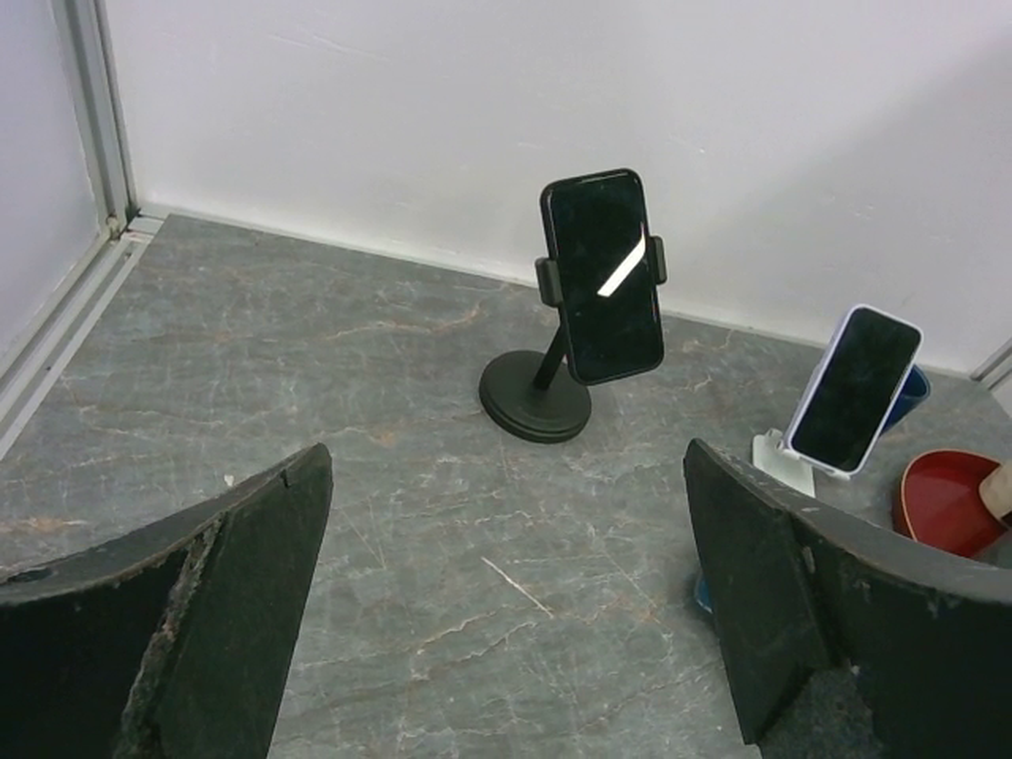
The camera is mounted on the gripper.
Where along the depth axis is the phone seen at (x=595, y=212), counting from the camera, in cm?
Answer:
Approximately 43.6 cm
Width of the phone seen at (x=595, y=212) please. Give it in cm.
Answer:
Approximately 6.9 cm
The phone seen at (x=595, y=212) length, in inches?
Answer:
Approximately 5.9 in
